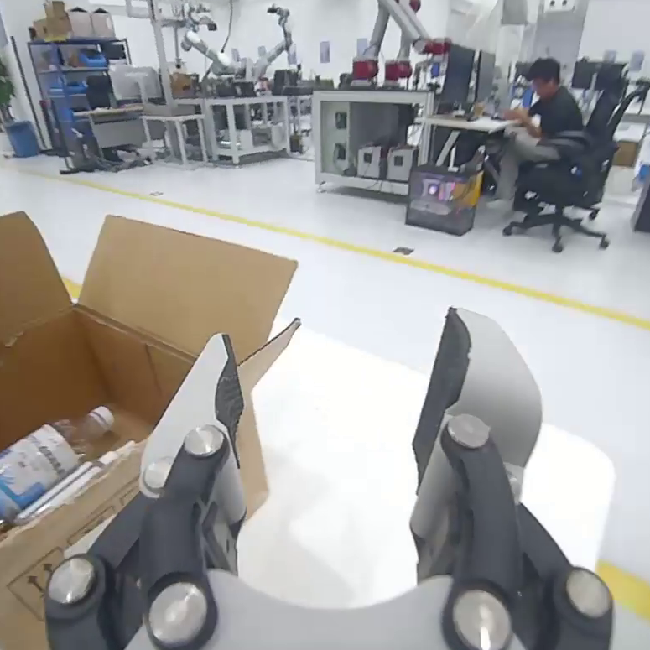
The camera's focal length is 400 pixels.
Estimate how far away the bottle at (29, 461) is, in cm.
40.7
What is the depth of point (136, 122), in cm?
485.2
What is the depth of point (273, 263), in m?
0.391
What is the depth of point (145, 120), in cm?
482.1
